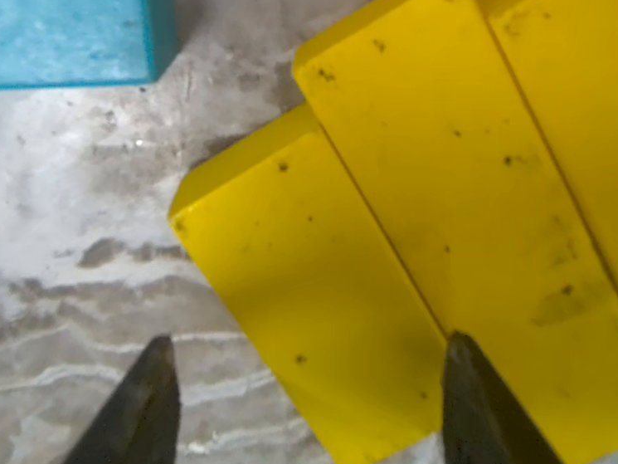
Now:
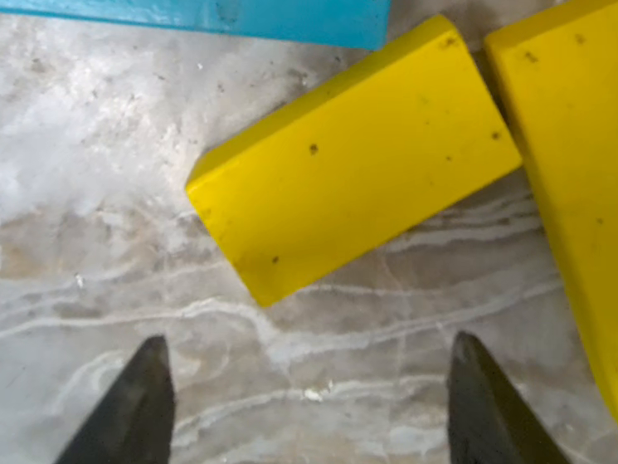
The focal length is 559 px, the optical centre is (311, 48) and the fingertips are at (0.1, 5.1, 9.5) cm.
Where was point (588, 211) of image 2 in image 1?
[431, 240]
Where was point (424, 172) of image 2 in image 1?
[243, 212]
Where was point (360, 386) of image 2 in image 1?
[247, 434]
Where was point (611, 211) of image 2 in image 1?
[458, 236]
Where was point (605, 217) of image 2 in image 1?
[453, 244]
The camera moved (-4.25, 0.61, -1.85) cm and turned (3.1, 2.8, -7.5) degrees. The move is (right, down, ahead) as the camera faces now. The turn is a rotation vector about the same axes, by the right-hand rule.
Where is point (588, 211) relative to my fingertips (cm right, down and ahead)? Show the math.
Match in image 1: (431, 240)
Lens distortion: small
Without the rotation = (431, 240) rotated by (-3.1, -2.8, 7.5) degrees = (377, 285)
Shift in x = 377 - 588 = -211 px
Pixels from centre = 377 - 311 = 66 px
Depth = (focal length * move right - pixels from centre * move ahead) / shift = (559 * (-4.25) - 66 * (-1.85)) / (-211) = (-2375.75 - (-122.1)) / (-211) = -2253.65 / (-211) = 10.7 cm
Right of the camera ≈ 5.3 cm
Down from the camera ≈ 2.9 cm
Offset = (right, down, depth) - fingertips = (5.3, 2.9, 10.7) - (0.1, 5.1, 9.5) = (5.2, -2.2, 1.2) cm
Between the fingers? no
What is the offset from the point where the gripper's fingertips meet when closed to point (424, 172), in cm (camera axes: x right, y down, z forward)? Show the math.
Match in image 1: (243, 212)
Lens distortion: small
Without the rotation = (243, 212) rotated by (-3.1, -2.8, 7.5) degrees = (190, 234)
Shift in x = 190 - 424 = -234 px
Pixels from centre = 190 - 311 = -121 px
Depth = (focal length * move right - pixels from centre * move ahead) / shift = (559 * (-4.25) - (-121) * (-1.85)) / (-234) = (-2375.75 - 223.85) / (-234) = -2599.6 / (-234) = 11.1 cm
Right of the camera ≈ 2.2 cm
Down from the camera ≈ 2.3 cm
Offset = (right, down, depth) - fingertips = (2.2, 2.3, 11.1) - (0.1, 5.1, 9.5) = (2.1, -2.8, 1.6) cm
Between the fingers? no
